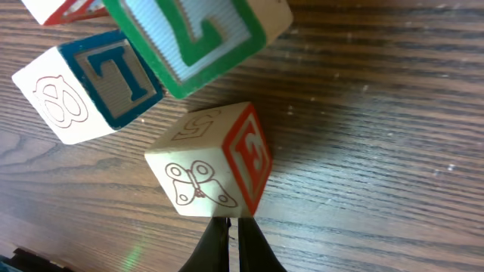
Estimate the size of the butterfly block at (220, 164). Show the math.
Real size ≈ 4.0 cm
Endpoints: (161, 184), (267, 149)
Size in the image = √((267 − 161)² + (184 − 149)²) = 112 px
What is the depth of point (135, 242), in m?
0.189
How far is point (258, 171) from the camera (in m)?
0.086
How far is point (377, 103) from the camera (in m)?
0.076
